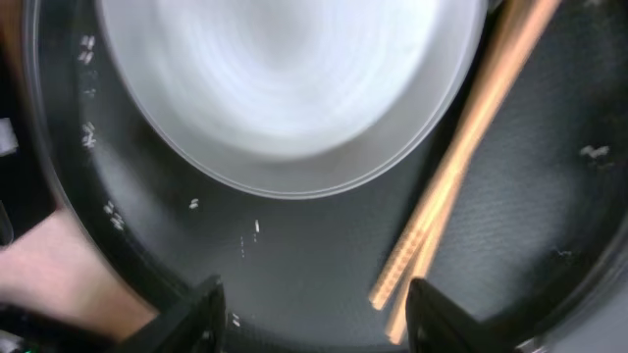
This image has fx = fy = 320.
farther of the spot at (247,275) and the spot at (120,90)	the spot at (247,275)
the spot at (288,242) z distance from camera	23.1 cm
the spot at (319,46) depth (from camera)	17.4 cm
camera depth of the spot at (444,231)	19.8 cm
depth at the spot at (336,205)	21.0 cm
